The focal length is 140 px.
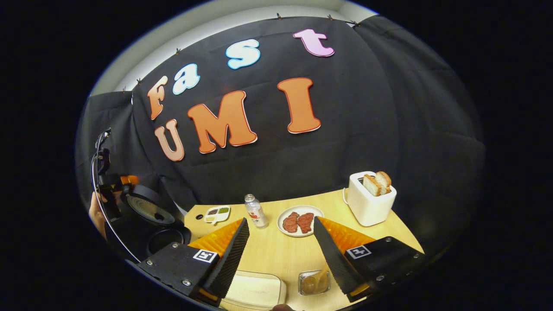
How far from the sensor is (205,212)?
29.64 inches

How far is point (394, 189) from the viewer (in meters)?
0.347

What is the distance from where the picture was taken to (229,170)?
77.4 cm

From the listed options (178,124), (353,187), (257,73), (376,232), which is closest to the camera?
(376,232)

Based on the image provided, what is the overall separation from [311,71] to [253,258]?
96.4cm

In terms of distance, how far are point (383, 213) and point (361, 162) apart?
1.313ft

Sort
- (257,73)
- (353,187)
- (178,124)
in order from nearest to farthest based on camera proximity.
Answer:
(353,187) → (257,73) → (178,124)

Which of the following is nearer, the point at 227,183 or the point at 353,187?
the point at 353,187

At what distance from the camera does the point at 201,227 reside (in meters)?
0.600

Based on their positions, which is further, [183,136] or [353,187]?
[183,136]

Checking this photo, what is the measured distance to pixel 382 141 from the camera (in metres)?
0.626

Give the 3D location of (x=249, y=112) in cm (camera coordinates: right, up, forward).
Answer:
(-14.1, 25.9, 64.6)

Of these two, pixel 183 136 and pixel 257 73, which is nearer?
pixel 257 73

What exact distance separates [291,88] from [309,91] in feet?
0.294

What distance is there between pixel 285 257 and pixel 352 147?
2.169ft

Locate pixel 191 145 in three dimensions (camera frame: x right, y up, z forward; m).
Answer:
(-0.534, 0.089, 0.733)

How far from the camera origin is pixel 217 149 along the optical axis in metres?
0.730

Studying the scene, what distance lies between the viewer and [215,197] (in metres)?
0.871

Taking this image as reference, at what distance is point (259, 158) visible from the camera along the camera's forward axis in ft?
2.401

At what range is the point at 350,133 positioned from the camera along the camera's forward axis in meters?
0.641

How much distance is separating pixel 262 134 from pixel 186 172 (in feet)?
2.072

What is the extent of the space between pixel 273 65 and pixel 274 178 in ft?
2.255

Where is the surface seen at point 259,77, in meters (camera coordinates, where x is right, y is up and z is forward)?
(-0.094, 0.455, 0.579)
